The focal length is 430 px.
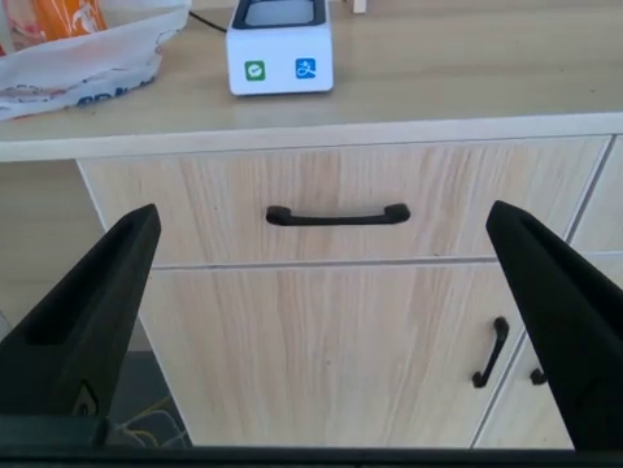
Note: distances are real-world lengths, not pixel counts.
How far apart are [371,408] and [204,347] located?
0.956 feet

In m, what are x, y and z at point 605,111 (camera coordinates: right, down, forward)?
(0.248, -0.104, 0.368)

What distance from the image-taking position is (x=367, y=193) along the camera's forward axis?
0.399 meters

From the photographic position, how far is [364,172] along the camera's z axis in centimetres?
38.3

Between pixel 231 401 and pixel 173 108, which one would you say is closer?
pixel 173 108

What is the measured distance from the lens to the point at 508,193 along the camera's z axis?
0.410 metres

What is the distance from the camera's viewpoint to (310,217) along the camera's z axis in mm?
409

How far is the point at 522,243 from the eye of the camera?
0.108 metres

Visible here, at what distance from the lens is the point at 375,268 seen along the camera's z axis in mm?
469

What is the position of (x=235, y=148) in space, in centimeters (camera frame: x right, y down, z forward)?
(-6.5, -7.2, 36.1)

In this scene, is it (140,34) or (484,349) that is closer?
(140,34)

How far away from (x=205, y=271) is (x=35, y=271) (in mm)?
932

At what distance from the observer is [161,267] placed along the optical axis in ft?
1.477

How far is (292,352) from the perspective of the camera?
565mm

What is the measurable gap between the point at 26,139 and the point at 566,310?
406 mm

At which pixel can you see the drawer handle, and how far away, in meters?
(338, 216), 0.415 meters

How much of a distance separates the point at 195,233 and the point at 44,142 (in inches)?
5.96

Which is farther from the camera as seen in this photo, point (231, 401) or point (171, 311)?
point (231, 401)
